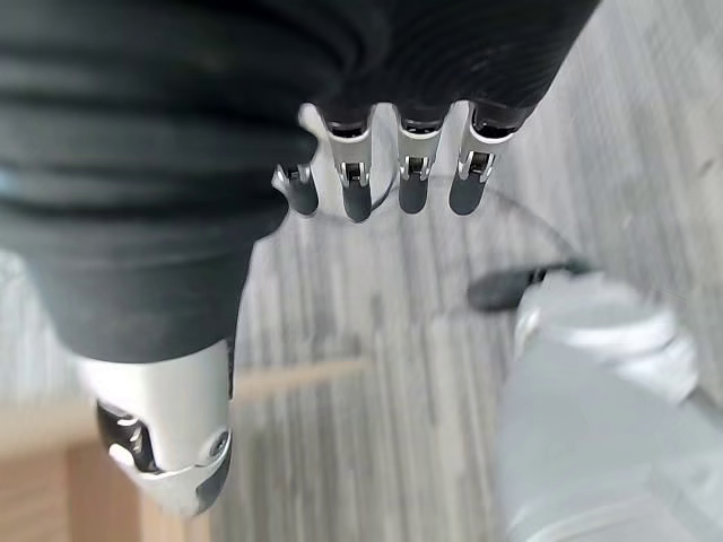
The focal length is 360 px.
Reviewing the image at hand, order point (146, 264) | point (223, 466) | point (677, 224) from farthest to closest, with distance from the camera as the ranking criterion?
point (677, 224), point (223, 466), point (146, 264)

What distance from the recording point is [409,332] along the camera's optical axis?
23.04 inches

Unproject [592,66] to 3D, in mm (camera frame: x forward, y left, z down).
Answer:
(540, -383, -340)

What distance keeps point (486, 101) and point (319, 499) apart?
66.8 centimetres

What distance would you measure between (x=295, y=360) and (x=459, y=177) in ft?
1.752

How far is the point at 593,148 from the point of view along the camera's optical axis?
0.528 meters

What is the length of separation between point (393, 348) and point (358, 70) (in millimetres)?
554

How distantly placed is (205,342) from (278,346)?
0.613m

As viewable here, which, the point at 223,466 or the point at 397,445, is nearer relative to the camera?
the point at 223,466

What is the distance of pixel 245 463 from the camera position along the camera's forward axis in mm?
659

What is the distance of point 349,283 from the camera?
24.66 inches

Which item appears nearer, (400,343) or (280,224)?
(280,224)

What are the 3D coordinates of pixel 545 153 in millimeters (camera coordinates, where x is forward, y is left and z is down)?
(549, -312, -208)

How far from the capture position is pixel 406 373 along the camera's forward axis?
581 mm

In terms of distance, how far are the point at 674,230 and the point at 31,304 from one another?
1.317 meters

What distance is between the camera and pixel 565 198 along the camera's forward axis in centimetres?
53.3

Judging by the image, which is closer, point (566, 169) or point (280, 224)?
point (280, 224)

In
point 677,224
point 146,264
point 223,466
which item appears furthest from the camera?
point 677,224

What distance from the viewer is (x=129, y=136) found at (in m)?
0.042

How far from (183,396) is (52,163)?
0.043m

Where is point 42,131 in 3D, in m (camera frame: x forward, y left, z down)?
(0.040, 0.034, -0.018)

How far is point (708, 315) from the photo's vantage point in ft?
1.497

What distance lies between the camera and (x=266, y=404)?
65.8cm
